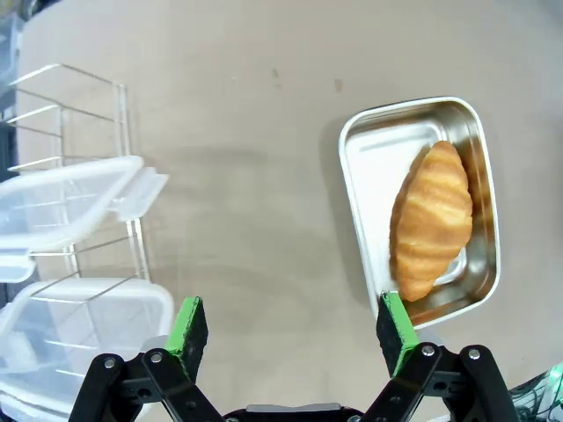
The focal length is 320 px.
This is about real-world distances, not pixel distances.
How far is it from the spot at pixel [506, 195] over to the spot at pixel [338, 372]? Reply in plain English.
In the real scene, the spot at pixel [506, 195] and the spot at pixel [338, 372] are separated by 0.262 m, point to point.

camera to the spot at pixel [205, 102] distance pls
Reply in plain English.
The camera sees the spot at pixel [205, 102] at a depth of 0.279 m.

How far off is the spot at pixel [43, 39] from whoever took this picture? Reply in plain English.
The estimated depth of the spot at pixel [43, 39] from the camera is 0.272 m.

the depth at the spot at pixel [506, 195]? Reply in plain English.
Along the camera's viewing axis, the spot at pixel [506, 195] is 0.281 m out.

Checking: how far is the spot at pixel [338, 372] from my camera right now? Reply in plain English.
From the viewpoint of this photo, the spot at pixel [338, 372] is 0.310 m away.

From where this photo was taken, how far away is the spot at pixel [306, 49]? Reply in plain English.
The spot at pixel [306, 49] appears at a camera distance of 0.270 m.

